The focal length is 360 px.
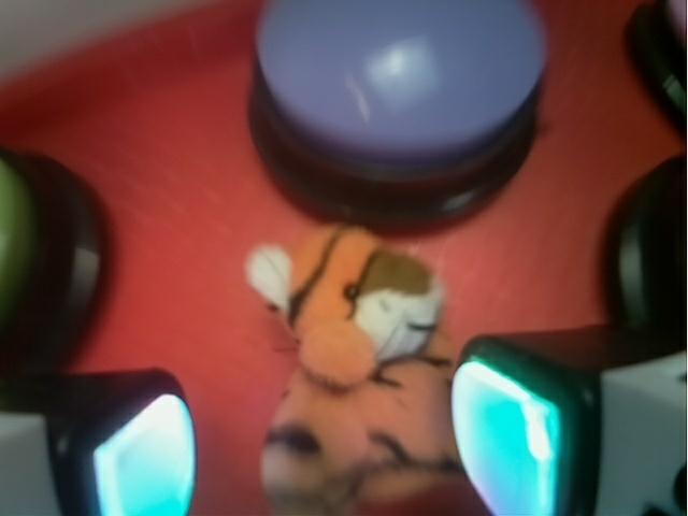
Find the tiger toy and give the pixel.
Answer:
(348,372)

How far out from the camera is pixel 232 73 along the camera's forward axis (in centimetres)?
12.9

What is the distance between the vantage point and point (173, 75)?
129 mm

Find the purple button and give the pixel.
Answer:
(398, 82)
